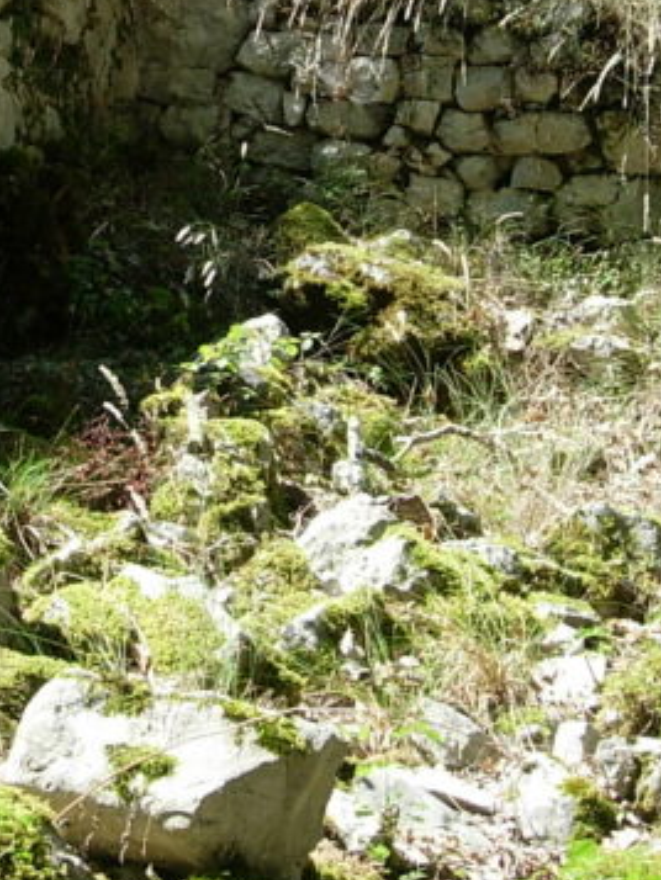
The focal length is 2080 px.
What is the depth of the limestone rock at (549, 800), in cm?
340.0
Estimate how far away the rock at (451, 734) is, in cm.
370.0
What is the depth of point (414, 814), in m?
3.71
